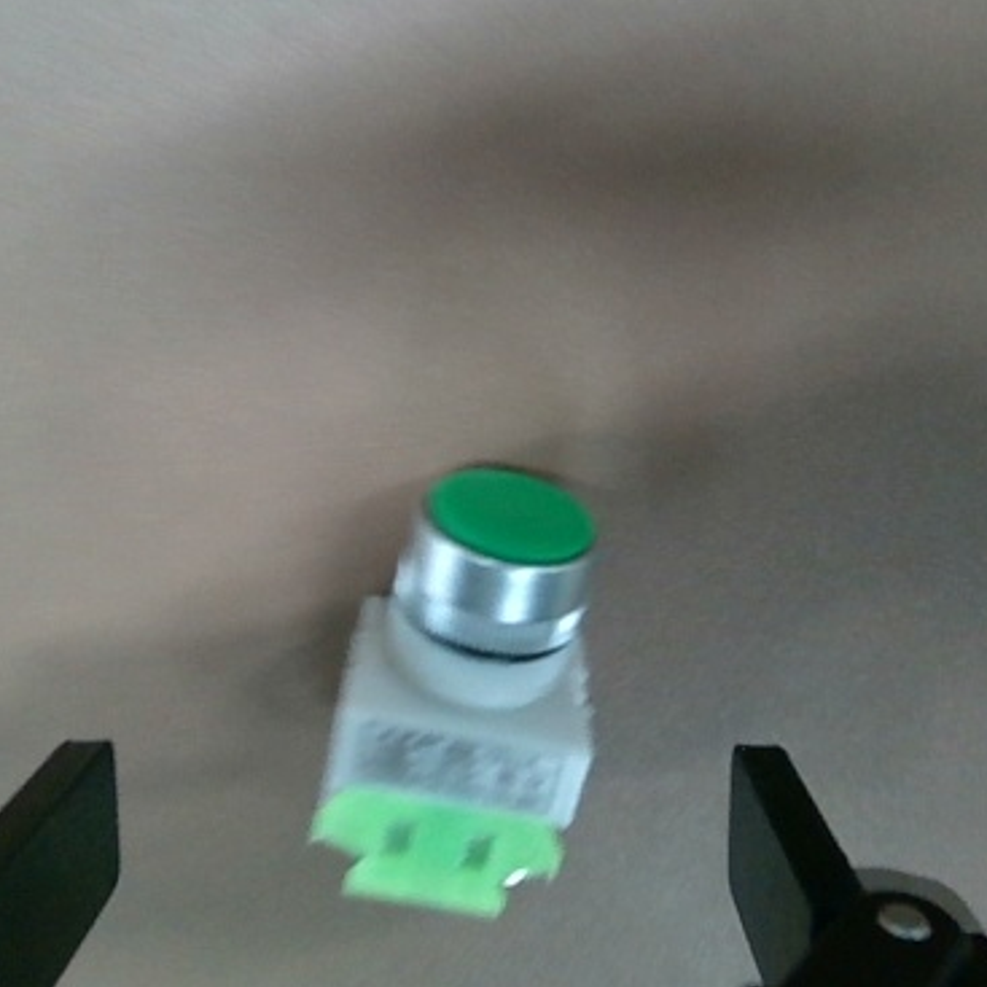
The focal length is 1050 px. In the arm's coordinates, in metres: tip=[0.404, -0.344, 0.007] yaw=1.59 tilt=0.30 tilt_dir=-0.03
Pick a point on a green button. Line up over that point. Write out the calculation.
Green button: at (512, 517)
Going straight down, the gripper lands at: (427, 768)
Error right in the image ≈ 0.015 m
Error up in the image ≈ 0.043 m
Image right, in the arm's axes = (cos(yaw), sin(yaw)) = (cos(1.59), sin(1.59)) = (-0.019, 1.000)
Image up, in the arm's axes = (-sin(yaw), cos(yaw)) = (-1.000, -0.019)
Move = error right × image right + error up × image up = 0.015 × (-0.019, 1.000) + 0.043 × (-1.000, -0.019) = (-0.043, 0.014) m
Goal = tip + move = (0.404, -0.344) + (-0.043, 0.014) = (0.361, -0.330) m
Distance to move = √((-0.043)² + 0.014²) = 0.045 m
Lined up already (within 0.02 m)? 0.045 ≥ 0.02, so no
